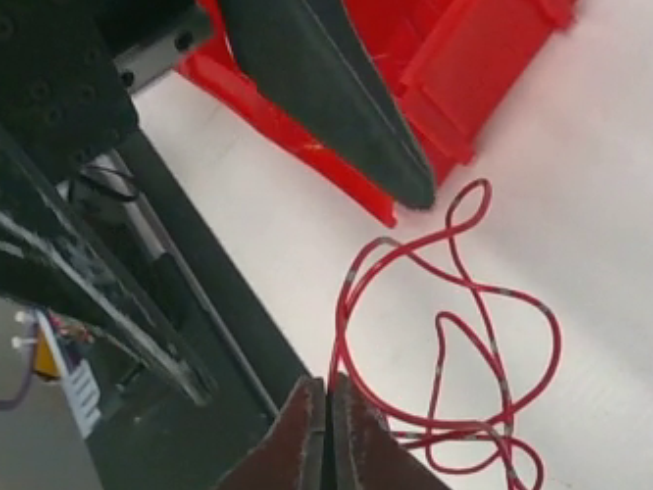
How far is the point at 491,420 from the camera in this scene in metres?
0.359

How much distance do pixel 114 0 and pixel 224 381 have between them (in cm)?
32.0

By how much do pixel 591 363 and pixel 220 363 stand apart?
0.771 ft

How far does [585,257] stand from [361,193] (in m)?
0.122

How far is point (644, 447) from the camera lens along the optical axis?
12.44 inches

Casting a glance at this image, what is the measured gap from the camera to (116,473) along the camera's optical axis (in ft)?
1.633

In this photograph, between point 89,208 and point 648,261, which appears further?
point 89,208

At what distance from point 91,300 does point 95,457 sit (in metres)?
0.398

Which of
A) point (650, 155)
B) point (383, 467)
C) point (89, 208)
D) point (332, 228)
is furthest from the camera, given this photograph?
point (89, 208)

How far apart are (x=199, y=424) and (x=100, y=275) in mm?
346

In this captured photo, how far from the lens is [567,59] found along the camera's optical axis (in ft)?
1.356

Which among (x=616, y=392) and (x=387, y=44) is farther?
(x=387, y=44)

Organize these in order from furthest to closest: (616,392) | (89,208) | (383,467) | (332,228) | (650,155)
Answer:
(89,208) > (332,228) > (650,155) > (616,392) > (383,467)

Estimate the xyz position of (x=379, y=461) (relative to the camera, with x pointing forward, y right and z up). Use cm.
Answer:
(9.7, 0.7, -2.8)

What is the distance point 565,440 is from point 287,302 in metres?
0.194

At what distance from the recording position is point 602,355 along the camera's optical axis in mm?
341

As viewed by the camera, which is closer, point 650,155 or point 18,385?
point 650,155

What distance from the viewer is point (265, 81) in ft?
0.652

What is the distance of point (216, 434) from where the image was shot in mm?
461

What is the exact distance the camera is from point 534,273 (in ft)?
1.237

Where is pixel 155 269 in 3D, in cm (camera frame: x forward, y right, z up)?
(55.5, -12.3, -1.8)

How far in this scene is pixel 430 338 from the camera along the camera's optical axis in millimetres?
399

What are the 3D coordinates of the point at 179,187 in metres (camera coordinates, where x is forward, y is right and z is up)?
(0.578, -0.110, 0.042)
